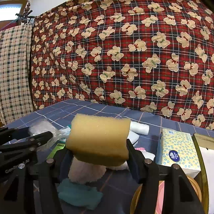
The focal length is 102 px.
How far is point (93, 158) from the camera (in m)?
0.096
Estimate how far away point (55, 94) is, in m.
0.716
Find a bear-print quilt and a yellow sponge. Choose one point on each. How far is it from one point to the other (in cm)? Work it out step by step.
Bear-print quilt: at (130, 58), depth ≈ 35.7 cm
Yellow sponge: at (99, 141), depth ≈ 9.3 cm
Offset in the image plane ≈ 28.5 cm
Depth offset = 35.7 − 9.3 = 26.4 cm
Straight-line distance = √(offset in the image plane² + depth offset²) = √(28.5² + 26.4²) = 38.8 cm
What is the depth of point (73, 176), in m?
0.138
